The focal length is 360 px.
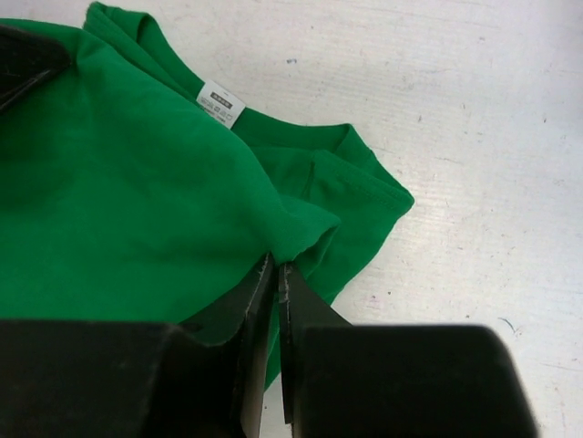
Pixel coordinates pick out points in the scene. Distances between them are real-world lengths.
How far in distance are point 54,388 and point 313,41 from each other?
261mm

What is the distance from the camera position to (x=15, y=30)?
167mm

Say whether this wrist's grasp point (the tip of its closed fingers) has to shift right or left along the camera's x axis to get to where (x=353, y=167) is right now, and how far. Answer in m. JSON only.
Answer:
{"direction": "right", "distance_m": 0.045}

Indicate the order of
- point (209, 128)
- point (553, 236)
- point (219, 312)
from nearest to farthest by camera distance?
point (219, 312), point (209, 128), point (553, 236)

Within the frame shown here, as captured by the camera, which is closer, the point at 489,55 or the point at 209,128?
the point at 209,128

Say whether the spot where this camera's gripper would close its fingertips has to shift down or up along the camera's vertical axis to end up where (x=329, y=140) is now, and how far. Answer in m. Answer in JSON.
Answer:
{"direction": "up", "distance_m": 0.072}

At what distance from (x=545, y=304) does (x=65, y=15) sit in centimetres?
39.2

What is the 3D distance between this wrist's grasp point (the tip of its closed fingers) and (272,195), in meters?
0.034

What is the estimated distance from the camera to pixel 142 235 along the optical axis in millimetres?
212

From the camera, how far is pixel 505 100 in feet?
0.779

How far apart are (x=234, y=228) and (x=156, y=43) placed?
0.160m

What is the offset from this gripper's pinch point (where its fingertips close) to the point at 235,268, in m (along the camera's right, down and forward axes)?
(-0.024, 0.007, 0.041)

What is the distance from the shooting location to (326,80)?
24.5 centimetres

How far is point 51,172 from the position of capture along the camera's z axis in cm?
22.1

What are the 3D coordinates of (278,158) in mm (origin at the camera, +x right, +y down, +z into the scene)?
(-9, -43, 233)

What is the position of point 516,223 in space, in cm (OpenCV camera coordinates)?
(15.0, -0.1, 23.5)

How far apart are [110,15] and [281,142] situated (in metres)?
0.145

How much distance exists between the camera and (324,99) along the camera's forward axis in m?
0.245

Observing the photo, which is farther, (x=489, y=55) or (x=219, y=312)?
(x=489, y=55)

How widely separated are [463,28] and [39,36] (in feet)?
0.835

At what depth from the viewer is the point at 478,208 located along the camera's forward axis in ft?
0.777

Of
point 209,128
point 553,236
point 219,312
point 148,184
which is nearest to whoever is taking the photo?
point 219,312

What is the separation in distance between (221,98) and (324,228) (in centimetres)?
12.7

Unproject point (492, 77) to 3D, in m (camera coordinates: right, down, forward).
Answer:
(0.135, -0.099, 0.238)

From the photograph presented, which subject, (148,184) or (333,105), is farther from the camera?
(333,105)

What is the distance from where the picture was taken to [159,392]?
31 mm

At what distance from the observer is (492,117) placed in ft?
0.780
